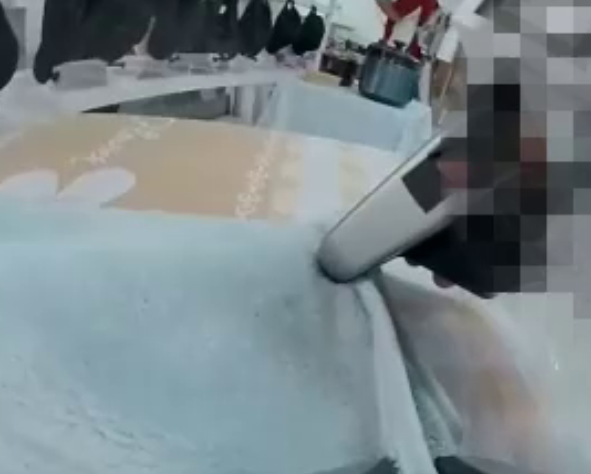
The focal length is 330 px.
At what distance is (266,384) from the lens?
134 mm

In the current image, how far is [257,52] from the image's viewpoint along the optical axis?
56.64 inches

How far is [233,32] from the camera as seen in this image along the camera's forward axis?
4.224ft

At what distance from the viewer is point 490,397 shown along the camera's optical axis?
143mm

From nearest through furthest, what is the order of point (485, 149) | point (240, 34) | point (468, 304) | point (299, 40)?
point (485, 149) < point (468, 304) < point (240, 34) < point (299, 40)

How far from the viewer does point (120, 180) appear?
0.306 meters

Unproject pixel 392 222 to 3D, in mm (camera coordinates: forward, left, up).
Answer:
(136, -40, 7)

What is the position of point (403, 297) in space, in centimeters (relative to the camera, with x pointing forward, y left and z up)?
(20.5, -6.8, -3.9)

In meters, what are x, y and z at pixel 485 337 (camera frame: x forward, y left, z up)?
(0.181, -0.118, -0.063)

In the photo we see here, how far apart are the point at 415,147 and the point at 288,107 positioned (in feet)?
1.971

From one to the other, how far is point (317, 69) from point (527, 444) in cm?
187.4

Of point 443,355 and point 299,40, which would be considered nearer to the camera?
point 443,355

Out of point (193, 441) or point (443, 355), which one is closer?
point (193, 441)

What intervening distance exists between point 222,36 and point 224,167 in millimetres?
1165

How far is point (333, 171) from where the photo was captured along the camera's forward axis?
1.234ft

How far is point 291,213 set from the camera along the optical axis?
284 mm

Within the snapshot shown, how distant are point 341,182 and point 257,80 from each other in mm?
1428

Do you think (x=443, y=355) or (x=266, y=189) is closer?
(x=443, y=355)

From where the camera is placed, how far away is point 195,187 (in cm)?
30.7

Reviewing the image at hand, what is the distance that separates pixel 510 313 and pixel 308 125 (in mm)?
1473

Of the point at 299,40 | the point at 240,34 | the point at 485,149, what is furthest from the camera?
the point at 299,40

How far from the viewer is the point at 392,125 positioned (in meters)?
1.411

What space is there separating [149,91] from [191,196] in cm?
100.7
